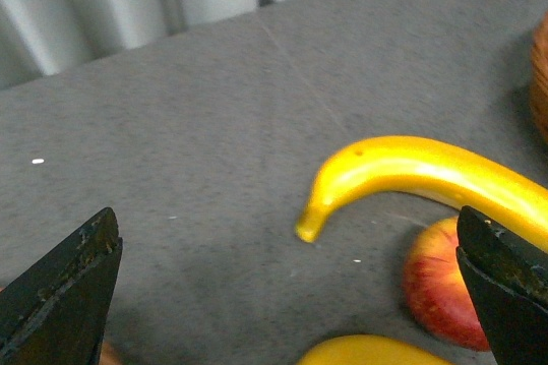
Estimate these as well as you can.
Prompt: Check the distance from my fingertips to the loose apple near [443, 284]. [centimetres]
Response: 15.9 centimetres

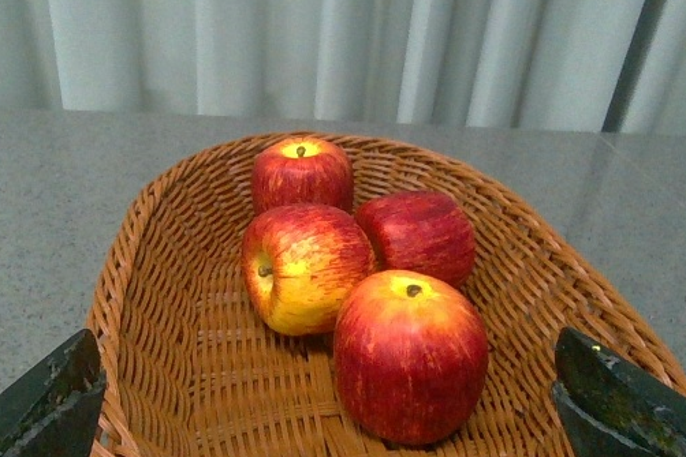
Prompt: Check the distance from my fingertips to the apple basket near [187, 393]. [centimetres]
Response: 17.7 centimetres

